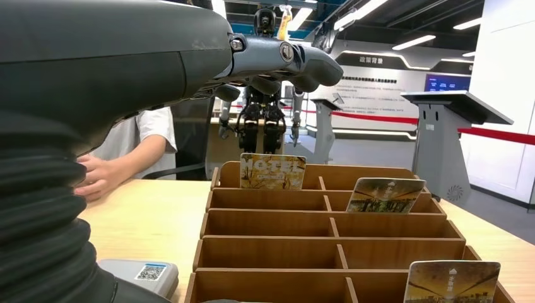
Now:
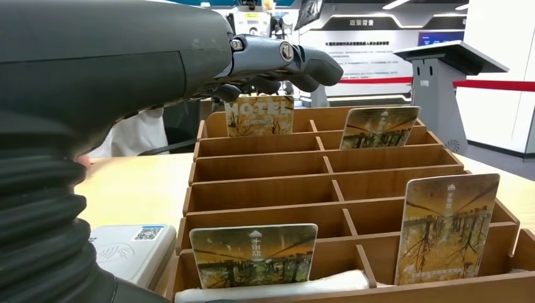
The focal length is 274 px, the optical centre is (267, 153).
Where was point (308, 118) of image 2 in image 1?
[317, 175]
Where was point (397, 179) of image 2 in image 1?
[400, 249]
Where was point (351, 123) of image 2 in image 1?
[359, 190]
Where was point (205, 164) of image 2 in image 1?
[216, 215]
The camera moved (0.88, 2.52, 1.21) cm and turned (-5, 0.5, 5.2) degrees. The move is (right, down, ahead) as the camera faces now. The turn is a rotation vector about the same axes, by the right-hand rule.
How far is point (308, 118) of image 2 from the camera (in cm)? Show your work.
Same point in image 1: (317, 175)
Lens distortion: small
Without the rotation = (317, 175) rotated by (5, -0.5, -5.2) degrees = (315, 147)
Parallax in y = 147 - 118 = 29 px
Pixels from centre = 147 - 153 = -6 px
Depth = (focal length * move down - pixels from centre * move ahead) / parallax = (274 * 2.52 - (-6) * 1.21) / 29 = (690.48 - (-7.26)) / 29 = 697.74 / 29 = 24.1 cm
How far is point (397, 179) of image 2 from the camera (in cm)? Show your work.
Same point in image 1: (400, 249)
Lens distortion: small
Without the rotation = (400, 249) rotated by (5, -0.5, -5.2) degrees = (401, 211)
Parallax in y = 211 - 179 = 32 px
Pixels from centre = 211 - 153 = 58 px
Depth = (focal length * move down - pixels from centre * move ahead) / parallax = (274 * 2.52 - 58 * 1.21) / 32 = (690.48 - 70.18) / 32 = 620.3 / 32 = 19.4 cm
